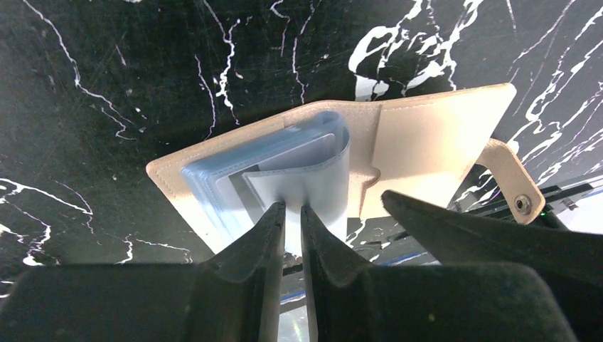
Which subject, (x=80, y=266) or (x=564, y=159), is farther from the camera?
(x=564, y=159)

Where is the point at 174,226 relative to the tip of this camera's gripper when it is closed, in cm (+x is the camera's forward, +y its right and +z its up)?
(1.9, -6.4, -1.1)

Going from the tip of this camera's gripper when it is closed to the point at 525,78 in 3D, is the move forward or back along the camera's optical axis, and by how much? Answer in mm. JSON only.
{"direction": "forward", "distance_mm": 20}

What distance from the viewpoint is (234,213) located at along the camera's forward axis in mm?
145

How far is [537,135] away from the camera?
0.771 feet

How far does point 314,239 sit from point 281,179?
0.041 metres

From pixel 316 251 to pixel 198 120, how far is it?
0.224 ft

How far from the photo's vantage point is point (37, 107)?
94 mm

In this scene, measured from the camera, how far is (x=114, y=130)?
11.0cm

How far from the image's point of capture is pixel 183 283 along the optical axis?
0.032 metres

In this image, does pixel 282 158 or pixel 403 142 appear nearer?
pixel 282 158

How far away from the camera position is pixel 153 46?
9.2 cm

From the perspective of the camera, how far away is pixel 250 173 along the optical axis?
128mm

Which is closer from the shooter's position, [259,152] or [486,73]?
[259,152]

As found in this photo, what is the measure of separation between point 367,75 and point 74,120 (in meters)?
0.110

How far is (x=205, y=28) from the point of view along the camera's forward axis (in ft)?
0.304

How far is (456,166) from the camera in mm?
165

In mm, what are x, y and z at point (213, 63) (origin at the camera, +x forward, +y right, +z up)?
(103, -28, 37)

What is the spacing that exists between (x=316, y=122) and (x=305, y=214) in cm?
3.9

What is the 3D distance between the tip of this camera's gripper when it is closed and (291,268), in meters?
0.162

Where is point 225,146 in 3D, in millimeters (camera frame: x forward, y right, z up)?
(127, -29, 11)

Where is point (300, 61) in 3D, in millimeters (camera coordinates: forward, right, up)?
(113, 2, 41)

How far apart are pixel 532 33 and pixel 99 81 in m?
0.183

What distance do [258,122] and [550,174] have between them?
347mm

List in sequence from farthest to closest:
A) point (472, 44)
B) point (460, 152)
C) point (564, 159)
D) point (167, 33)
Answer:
point (564, 159) > point (460, 152) > point (472, 44) > point (167, 33)

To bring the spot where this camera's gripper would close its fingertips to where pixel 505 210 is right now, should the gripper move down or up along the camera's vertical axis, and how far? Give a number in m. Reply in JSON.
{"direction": "down", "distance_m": 0.027}

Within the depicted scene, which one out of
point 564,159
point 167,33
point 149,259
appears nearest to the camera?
point 167,33
